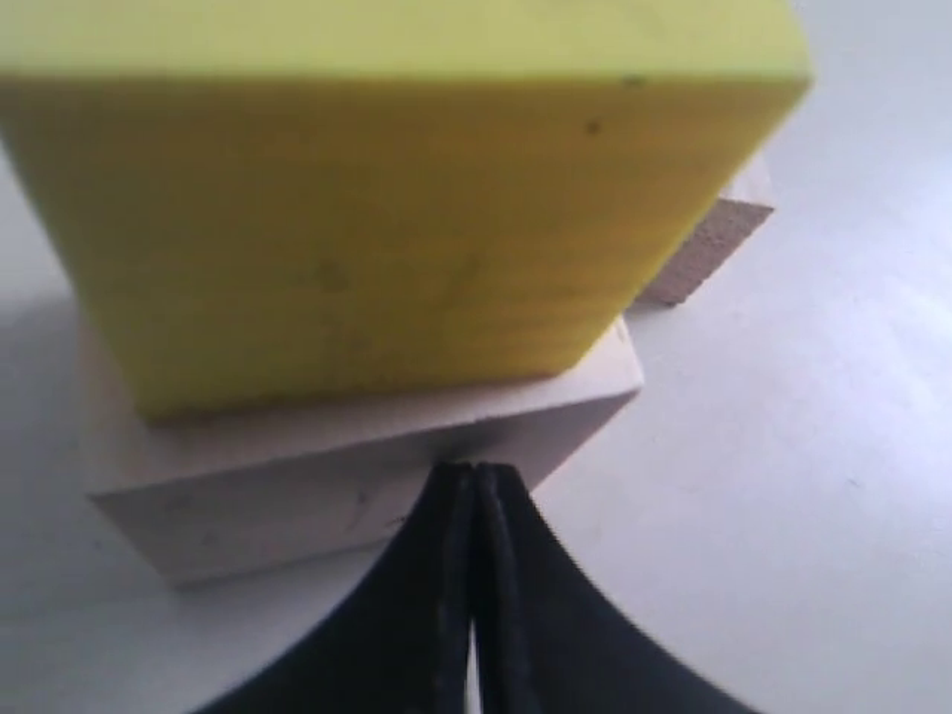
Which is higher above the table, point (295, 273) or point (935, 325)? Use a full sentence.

Of point (295, 273) and point (935, 325), point (295, 273) is higher.

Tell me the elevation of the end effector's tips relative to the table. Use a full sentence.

The tool tip's height over the table is 0.055 meters.

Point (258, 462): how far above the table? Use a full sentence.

Point (258, 462) is 0.080 meters above the table.

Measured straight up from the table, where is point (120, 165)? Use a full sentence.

Relative to the table, the height of point (120, 165) is 0.129 meters.

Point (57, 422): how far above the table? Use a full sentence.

Measured up from the table, point (57, 422) is at 0.000 meters.

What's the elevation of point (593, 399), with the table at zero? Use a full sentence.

Point (593, 399) is 0.080 meters above the table.

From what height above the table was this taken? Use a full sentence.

The camera is 0.172 meters above the table.

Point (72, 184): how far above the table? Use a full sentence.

Point (72, 184) is 0.127 meters above the table.

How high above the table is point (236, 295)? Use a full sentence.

Relative to the table, the height of point (236, 295) is 0.111 meters.

